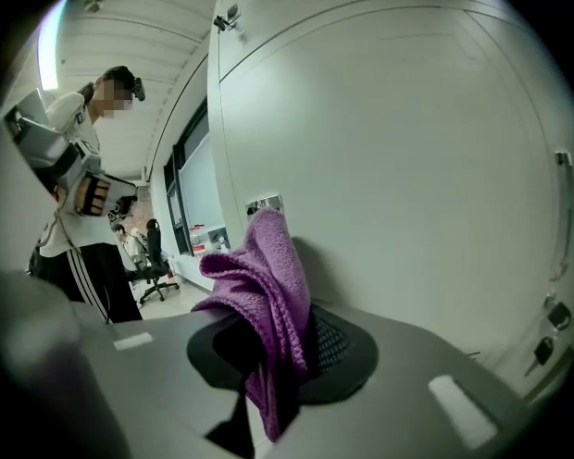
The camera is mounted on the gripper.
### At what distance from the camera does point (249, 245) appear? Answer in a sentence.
From the lens, point (249, 245) is about 10.0 centimeters away.

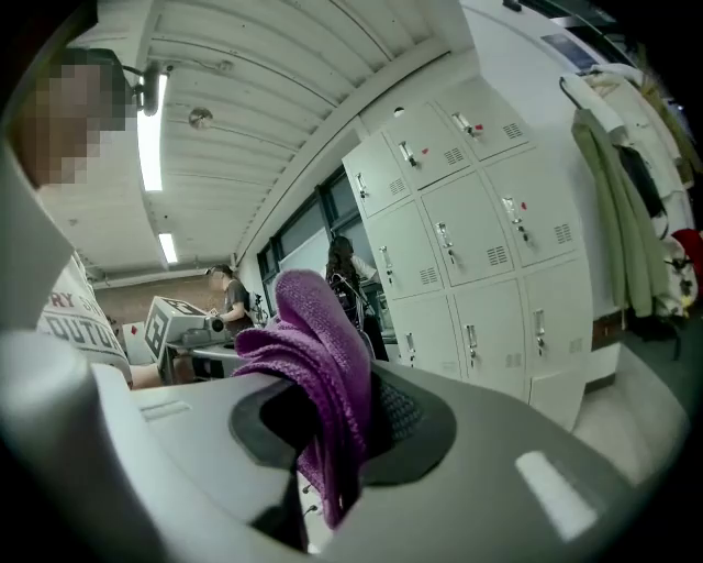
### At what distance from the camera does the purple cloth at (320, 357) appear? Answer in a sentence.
From the lens, the purple cloth at (320, 357) is about 7.5 centimeters away.

